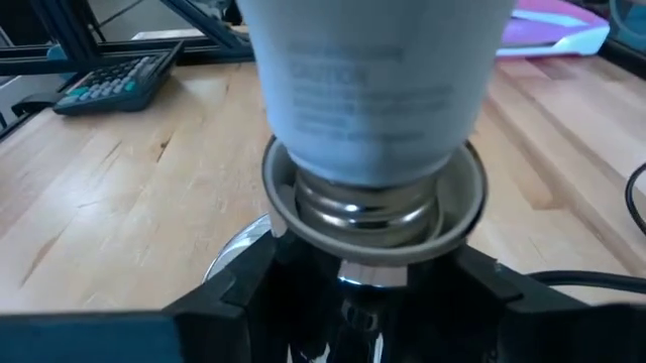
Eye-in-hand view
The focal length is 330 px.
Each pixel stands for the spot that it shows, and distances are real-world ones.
dist pixel x=460, y=201 to pixel x=209, y=224:
21 centimeters.
pixel x=87, y=149 distance to camera:
33 centimeters.
pixel x=175, y=202 depth estimate:
26 centimeters.
additional distance pixel x=213, y=217 beyond pixel x=342, y=326:
17 centimeters.
depth of pixel x=460, y=201:
7 centimeters.
pixel x=209, y=224 distance from viewpoint:
24 centimeters.
pixel x=397, y=179 camera depth:
6 centimeters.
dist pixel x=175, y=202 to pixel x=87, y=149:
15 centimeters.
